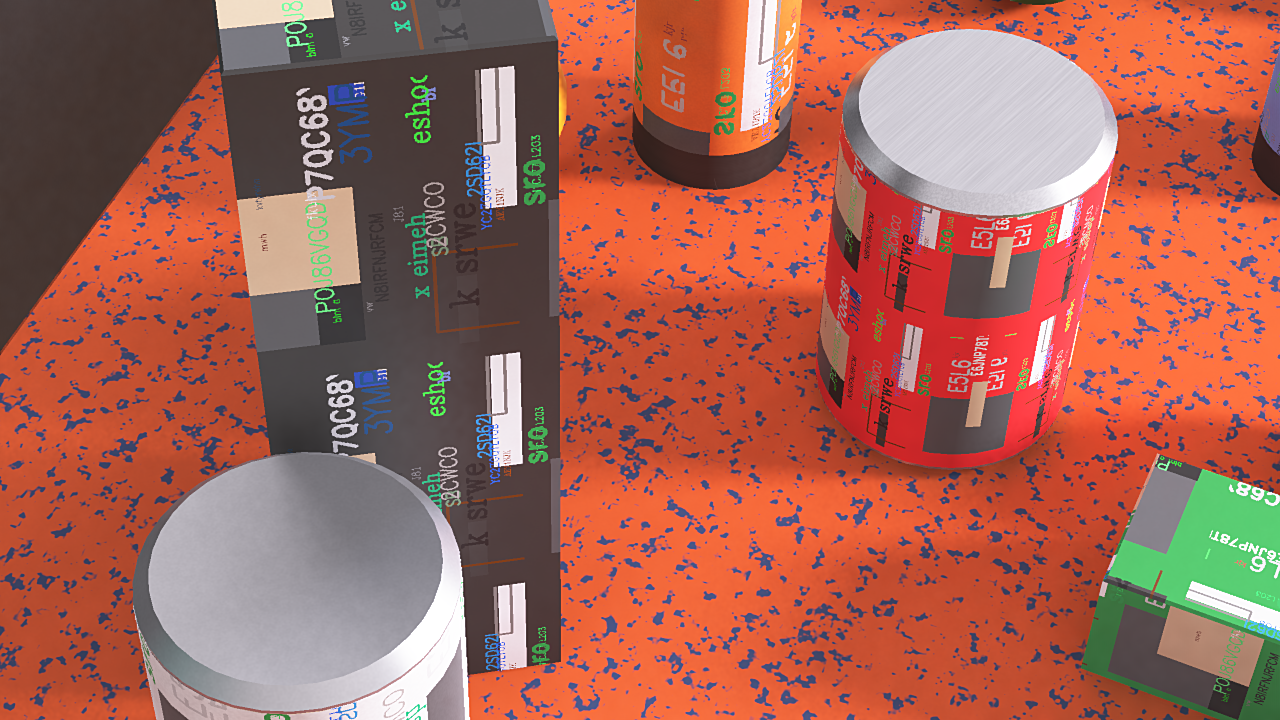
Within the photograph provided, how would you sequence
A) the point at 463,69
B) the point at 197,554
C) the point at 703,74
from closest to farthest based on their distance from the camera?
the point at 463,69
the point at 197,554
the point at 703,74

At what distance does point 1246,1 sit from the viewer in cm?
89.1

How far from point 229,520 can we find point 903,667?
0.671 feet

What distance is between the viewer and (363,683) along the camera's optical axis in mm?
556

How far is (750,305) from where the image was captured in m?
0.79

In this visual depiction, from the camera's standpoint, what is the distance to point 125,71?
126.4 cm

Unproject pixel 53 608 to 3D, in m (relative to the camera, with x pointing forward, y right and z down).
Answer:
(0.702, -0.161, 0.068)

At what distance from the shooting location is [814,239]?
31.74 inches

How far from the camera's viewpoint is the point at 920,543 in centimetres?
72.4

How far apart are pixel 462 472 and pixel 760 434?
14.7 centimetres

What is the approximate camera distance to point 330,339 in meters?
0.58

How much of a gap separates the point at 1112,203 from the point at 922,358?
0.476ft

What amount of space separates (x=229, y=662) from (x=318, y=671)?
20 mm

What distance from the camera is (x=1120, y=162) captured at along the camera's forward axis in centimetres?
83.3

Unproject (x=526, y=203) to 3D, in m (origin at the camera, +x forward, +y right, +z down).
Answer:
(0.564, -0.025, -0.035)

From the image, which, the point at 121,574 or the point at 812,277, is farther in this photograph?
the point at 812,277

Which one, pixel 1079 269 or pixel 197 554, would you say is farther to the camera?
pixel 1079 269
